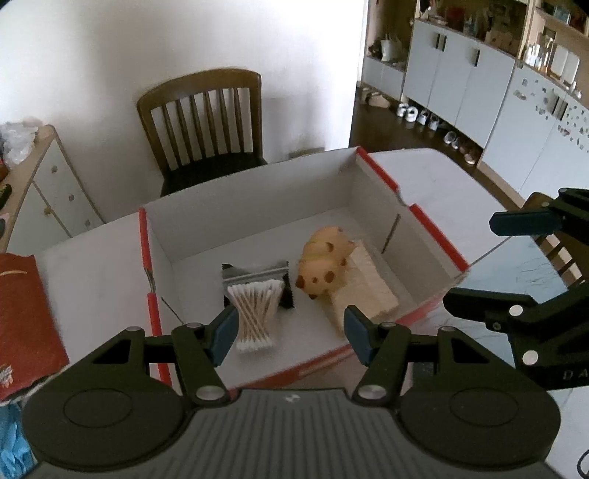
**Question:** If I'm looking through this camera, how far away is the spot at pixel x=150, y=56?
**Answer:** ~68 centimetres

**Question:** which one closer to camera, the spot at pixel x=266, y=334 or the spot at pixel x=398, y=449?
**Answer:** the spot at pixel x=398, y=449

**Question:** How far away from the viewer does the spot at pixel x=227, y=21 sit?
**Answer:** ~70 centimetres

